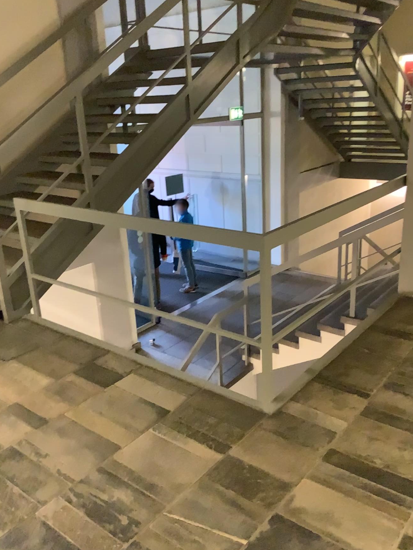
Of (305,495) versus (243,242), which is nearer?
(305,495)

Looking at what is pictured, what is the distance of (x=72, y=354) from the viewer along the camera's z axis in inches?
125

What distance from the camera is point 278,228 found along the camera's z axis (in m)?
2.47

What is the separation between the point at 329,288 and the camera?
3000 mm

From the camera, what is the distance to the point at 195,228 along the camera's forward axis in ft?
8.53

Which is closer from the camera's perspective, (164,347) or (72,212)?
(72,212)

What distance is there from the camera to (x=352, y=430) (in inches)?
92.2

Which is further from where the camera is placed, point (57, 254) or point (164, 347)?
point (57, 254)

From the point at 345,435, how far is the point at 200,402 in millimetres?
742

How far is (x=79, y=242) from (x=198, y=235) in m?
1.83

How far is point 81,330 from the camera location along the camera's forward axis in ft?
11.5

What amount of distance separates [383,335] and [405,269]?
0.77m

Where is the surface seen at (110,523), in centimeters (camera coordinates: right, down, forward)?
(-36, 92, 191)

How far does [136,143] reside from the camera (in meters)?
4.39

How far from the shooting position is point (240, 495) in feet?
6.62

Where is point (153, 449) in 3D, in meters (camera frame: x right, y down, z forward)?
(-0.24, 0.78, 2.30)

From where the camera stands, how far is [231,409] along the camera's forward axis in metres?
2.57

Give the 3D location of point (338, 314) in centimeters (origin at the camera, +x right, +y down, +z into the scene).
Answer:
(82, 24, 314)

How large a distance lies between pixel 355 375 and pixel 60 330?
1966 mm

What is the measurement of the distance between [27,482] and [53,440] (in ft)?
0.90

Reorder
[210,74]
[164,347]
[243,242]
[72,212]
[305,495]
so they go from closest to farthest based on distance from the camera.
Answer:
[305,495] < [243,242] < [72,212] < [164,347] < [210,74]

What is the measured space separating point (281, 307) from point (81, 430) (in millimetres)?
1200

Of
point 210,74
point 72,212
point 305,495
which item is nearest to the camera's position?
point 305,495
